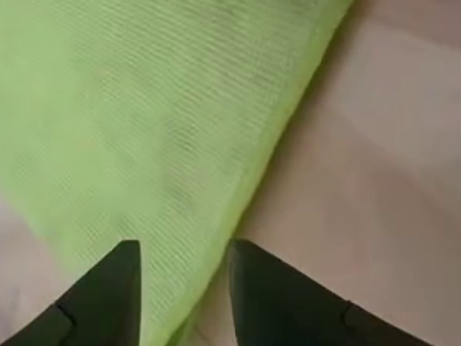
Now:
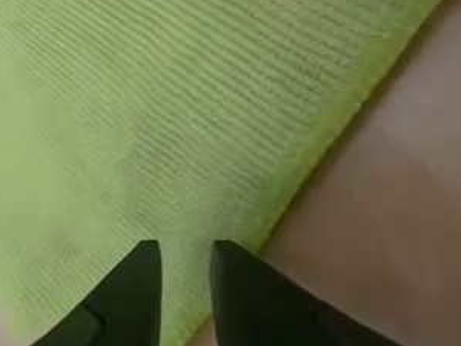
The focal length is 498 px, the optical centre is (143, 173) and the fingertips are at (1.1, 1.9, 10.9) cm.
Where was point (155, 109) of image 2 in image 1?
[176, 111]
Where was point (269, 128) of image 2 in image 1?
[250, 113]
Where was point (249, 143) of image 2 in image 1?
[238, 126]
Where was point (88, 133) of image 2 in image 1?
[131, 134]
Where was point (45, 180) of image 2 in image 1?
[104, 175]
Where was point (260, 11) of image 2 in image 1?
[237, 35]
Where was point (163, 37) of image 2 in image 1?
[177, 59]
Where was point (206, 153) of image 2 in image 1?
[211, 137]
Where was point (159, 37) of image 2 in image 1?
[174, 60]
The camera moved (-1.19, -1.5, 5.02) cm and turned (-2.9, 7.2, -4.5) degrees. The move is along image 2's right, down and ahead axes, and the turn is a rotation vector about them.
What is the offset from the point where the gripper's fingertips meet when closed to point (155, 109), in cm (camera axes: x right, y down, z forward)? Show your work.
In image 1: (176, 111)
Lens distortion: small
With the camera's turn undone = (176, 111) rotated by (2.9, -7.2, 4.5) degrees = (119, 86)
Disparity in x = 119 - 155 = -36 px
Pixels from centre = 119 - 143 = -24 px
Depth = (focal length * move right - pixels from centre * move ahead) / disparity = (498 * (-1.19) - (-24) * 5.02) / (-36) = (-592.62 - (-120.48)) / (-36) = -472.14 / (-36) = 13.1 cm
Right of the camera = (x - centre x) * depth / focal length = (155 - 143) * 13.1 / 498 = 0.3 cm
Down from the camera = (y - centre y) * depth / focal length = (109 - 173) * 13.1 / 498 = -1.7 cm
From the fingertips = (right, down, depth) - fingertips = (0.3, -1.7, 13.1) - (1.1, 1.9, 10.9) = (-0.8, -3.6, 2.2) cm
Between the fingers? no
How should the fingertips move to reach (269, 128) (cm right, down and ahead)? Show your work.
In image 1: (250, 113)
Lens distortion: small
With the camera's turn undone = (250, 113) rotated by (2.9, -7.2, 4.5) degrees = (192, 95)
Disparity in x = 192 - 269 = -77 px
Pixels from centre = 192 - 143 = 49 px
Depth = (focal length * move right - pixels from centre * move ahead) / disparity = (498 * (-1.19) - 49 * 5.02) / (-77) = (-592.62 - 245.98) / (-77) = -838.6 / (-77) = 10.9 cm
Right of the camera = (x - centre x) * depth / focal length = (269 - 143) * 10.9 / 498 = 2.8 cm
Down from the camera = (y - centre y) * depth / focal length = (128 - 173) * 10.9 / 498 = -1.0 cm
From the fingertips = (right, down, depth) - fingertips = (2.8, -1.0, 10.9) - (1.1, 1.9, 10.9) = (1.7, -2.9, 0.0) cm
Between the fingers? no
